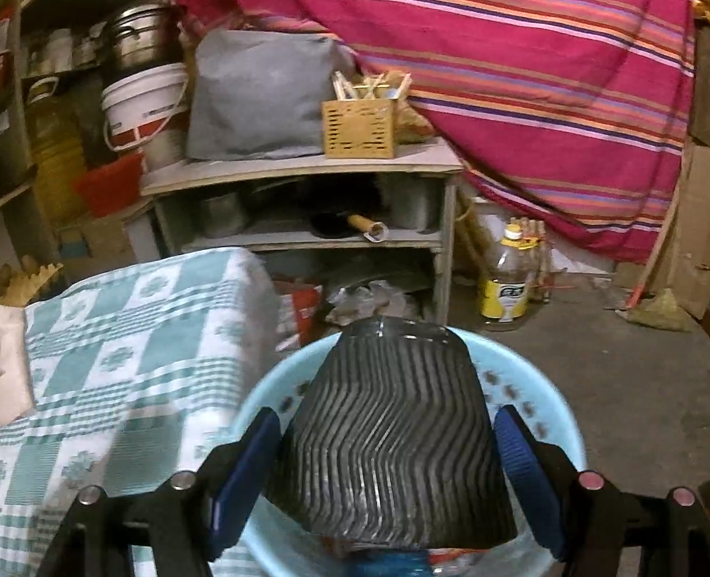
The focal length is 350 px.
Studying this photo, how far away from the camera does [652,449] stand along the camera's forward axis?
24.06 inches

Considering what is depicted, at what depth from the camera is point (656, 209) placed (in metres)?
0.985

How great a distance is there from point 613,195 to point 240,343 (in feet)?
4.185

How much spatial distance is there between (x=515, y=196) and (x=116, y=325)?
1159 mm

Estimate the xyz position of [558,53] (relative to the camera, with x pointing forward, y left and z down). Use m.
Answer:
(0.763, -0.588, -0.731)

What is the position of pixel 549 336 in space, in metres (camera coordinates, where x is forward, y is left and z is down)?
(1.016, -0.630, 0.150)

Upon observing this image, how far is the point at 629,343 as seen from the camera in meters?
0.942

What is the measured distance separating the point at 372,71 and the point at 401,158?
15.44 inches

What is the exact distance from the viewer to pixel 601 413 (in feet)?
2.448

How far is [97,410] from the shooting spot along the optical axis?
0.907ft

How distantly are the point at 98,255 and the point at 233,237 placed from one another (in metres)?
0.393

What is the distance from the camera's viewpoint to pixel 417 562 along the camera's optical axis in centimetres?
29.1

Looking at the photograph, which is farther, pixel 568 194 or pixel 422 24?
pixel 568 194

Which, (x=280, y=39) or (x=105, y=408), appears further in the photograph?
(x=280, y=39)

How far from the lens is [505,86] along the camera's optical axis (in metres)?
0.852

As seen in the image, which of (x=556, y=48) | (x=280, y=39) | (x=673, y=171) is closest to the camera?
(x=280, y=39)

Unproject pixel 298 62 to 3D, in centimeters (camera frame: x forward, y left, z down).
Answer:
(68.0, 13.9, -51.5)

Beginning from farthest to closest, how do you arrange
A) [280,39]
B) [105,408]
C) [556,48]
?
1. [556,48]
2. [280,39]
3. [105,408]

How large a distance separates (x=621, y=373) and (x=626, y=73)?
99.3cm

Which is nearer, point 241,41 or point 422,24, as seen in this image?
point 241,41

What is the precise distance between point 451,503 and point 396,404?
0.034m

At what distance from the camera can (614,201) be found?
3.267 feet

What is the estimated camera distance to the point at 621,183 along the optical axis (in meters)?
0.956
